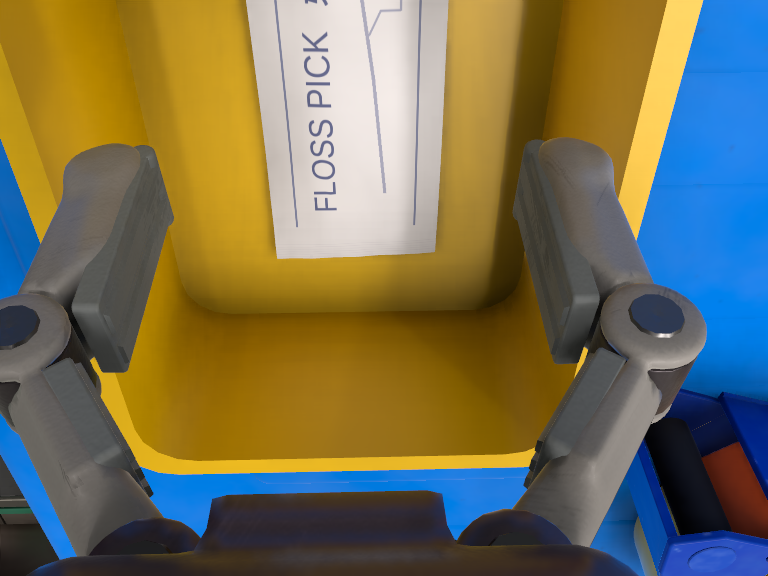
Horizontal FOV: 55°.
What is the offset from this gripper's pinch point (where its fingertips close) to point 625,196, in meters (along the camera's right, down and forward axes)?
(0.055, -0.003, 0.028)

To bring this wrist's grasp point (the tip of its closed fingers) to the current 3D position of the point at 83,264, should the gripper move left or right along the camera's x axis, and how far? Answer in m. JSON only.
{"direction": "left", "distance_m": 0.033}

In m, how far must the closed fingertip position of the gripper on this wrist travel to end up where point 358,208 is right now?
0.093

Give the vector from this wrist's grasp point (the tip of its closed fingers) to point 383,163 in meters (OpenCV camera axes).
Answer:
(0.007, -0.019, 0.083)

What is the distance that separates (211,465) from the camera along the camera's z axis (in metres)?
0.201

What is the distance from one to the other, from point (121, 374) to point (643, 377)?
13.4 cm

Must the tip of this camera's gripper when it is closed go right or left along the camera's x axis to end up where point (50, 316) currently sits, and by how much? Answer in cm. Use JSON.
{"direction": "left", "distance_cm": 3.5}

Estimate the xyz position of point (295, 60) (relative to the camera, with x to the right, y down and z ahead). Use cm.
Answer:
(-2.2, -5.7, 18.3)

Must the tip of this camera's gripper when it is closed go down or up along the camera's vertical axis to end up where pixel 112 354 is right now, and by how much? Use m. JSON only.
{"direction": "down", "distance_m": 0.024}

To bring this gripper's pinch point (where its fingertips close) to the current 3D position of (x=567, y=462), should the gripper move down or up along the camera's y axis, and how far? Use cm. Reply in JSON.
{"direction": "down", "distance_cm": 3.4}

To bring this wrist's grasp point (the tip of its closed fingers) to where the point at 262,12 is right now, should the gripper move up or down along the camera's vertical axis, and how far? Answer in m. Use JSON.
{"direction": "up", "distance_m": 0.051}

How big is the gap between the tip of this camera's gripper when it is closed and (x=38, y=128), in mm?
63

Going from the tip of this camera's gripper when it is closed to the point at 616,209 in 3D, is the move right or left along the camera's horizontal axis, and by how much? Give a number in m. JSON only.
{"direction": "right", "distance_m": 0.040}

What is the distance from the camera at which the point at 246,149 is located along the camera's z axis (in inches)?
7.97

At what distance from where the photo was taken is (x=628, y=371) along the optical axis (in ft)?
0.286

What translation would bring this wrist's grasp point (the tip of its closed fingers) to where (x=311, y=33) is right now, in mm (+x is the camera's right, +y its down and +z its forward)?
(-11, -47, 59)

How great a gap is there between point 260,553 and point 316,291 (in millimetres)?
176

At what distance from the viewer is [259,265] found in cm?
22.9

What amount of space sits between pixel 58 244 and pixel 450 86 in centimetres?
12.0

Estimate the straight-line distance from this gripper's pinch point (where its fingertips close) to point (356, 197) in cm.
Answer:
9.1
